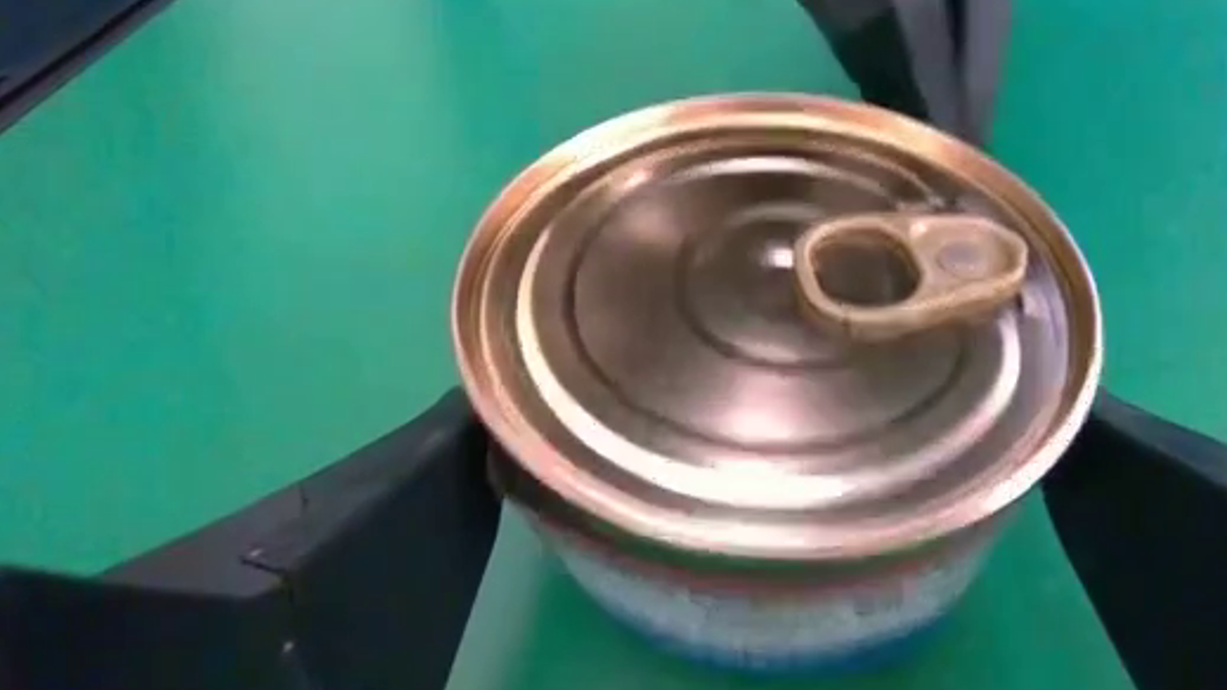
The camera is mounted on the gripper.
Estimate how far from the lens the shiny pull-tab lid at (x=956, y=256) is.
I'd estimate 9.9 centimeters.
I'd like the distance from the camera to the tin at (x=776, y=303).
Somewhere near 9.9 centimeters.
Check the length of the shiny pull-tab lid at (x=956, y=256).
Maybe 2.8 centimeters.
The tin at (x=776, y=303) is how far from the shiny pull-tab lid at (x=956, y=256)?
About 2.4 centimeters.
